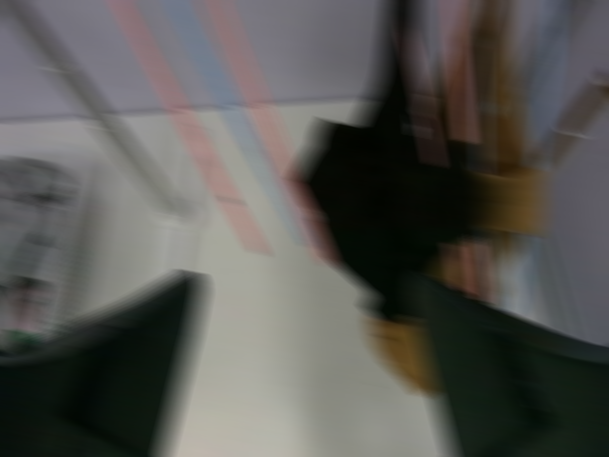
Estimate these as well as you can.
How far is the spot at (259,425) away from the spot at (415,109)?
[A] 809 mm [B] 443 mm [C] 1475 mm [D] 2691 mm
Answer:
[B]
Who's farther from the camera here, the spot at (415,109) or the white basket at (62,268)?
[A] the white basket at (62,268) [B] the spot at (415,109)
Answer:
[A]
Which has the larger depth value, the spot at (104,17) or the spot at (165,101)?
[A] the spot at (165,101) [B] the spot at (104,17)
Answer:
[A]
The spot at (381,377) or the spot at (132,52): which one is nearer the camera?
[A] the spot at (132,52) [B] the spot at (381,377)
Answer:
[B]
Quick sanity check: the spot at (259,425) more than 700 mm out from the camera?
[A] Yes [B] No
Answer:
[B]
